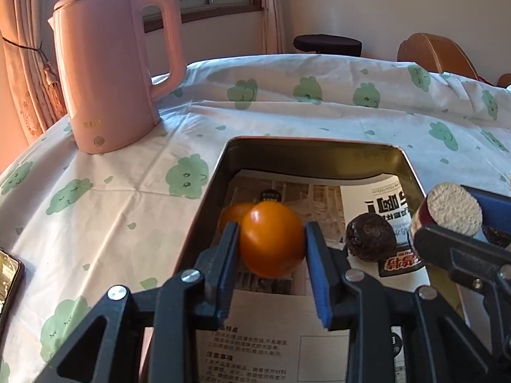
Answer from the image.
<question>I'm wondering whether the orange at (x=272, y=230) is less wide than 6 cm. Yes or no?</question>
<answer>Yes</answer>
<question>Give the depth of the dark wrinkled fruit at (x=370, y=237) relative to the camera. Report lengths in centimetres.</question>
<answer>14.6 cm</answer>
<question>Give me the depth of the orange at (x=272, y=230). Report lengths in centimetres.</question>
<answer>10.3 cm</answer>
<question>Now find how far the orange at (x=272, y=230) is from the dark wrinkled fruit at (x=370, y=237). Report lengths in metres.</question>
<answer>0.079 m</answer>
